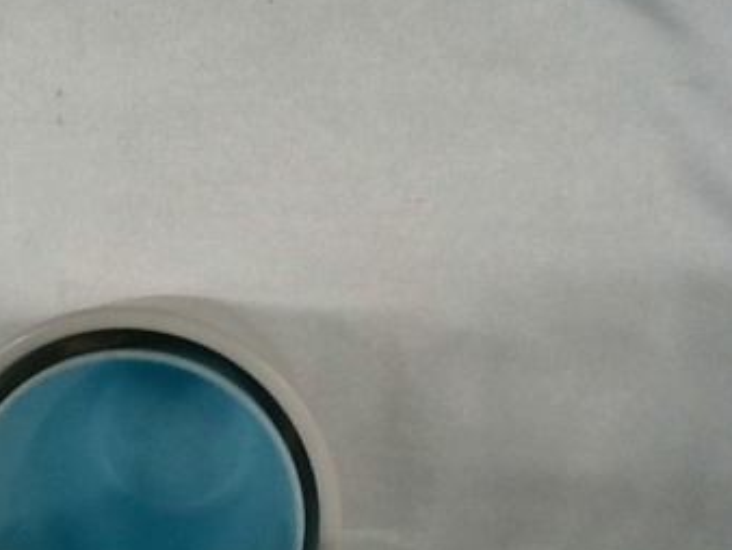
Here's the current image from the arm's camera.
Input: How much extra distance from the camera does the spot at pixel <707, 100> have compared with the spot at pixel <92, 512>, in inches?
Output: 2in behind.
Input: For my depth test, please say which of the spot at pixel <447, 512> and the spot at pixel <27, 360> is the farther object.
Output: The spot at pixel <447, 512> lies farther out.
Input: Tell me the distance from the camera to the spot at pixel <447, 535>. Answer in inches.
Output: About 11in.
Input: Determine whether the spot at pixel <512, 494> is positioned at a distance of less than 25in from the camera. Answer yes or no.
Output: Yes
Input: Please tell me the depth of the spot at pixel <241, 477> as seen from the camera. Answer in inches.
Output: Somewhere near 10in.
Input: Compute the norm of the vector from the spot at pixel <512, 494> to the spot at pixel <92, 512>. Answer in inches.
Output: Close to 5in.
